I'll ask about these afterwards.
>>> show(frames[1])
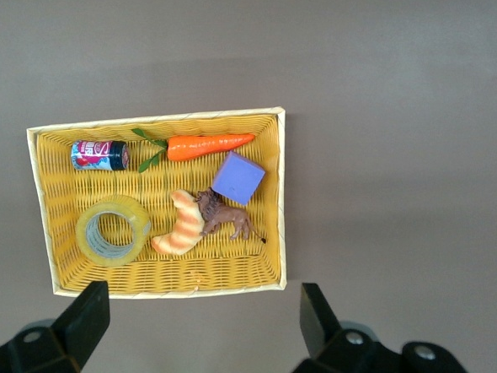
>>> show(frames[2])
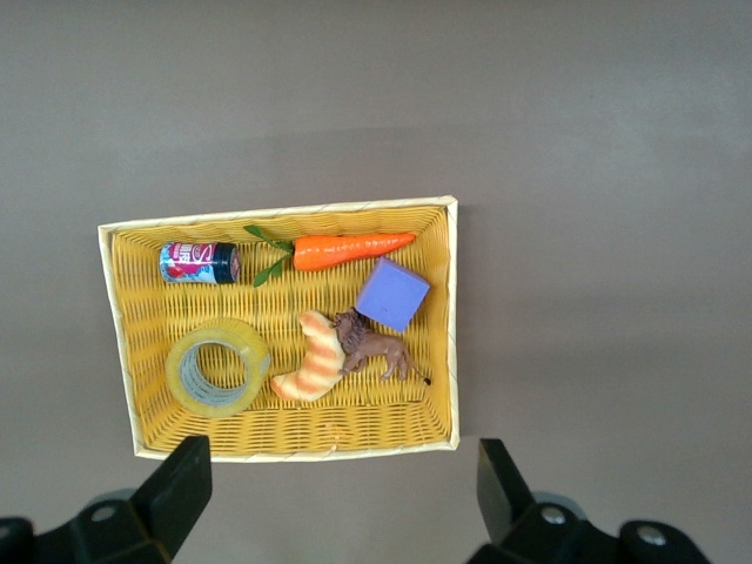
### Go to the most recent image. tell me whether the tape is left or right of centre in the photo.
left

